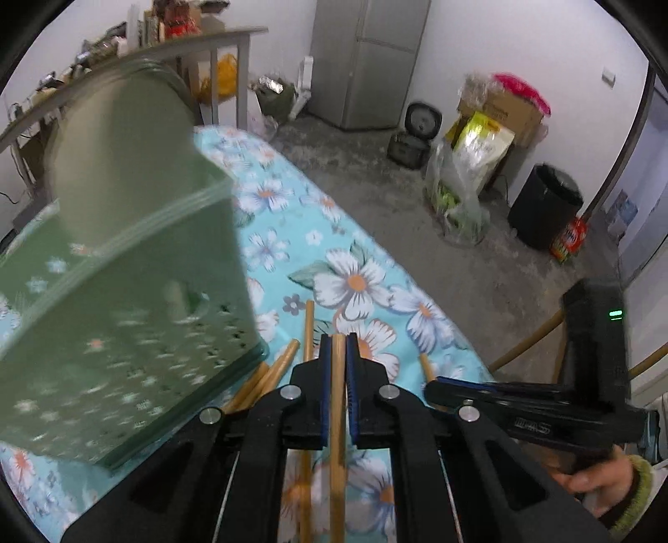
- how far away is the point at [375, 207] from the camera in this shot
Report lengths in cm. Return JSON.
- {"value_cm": 113.8}
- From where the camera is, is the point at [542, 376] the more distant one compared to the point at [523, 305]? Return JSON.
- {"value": false}
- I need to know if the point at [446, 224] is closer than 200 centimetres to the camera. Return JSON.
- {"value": true}
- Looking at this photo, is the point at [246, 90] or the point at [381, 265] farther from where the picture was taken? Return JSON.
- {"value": "point at [246, 90]"}
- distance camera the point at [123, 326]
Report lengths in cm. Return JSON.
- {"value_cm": 6.8}
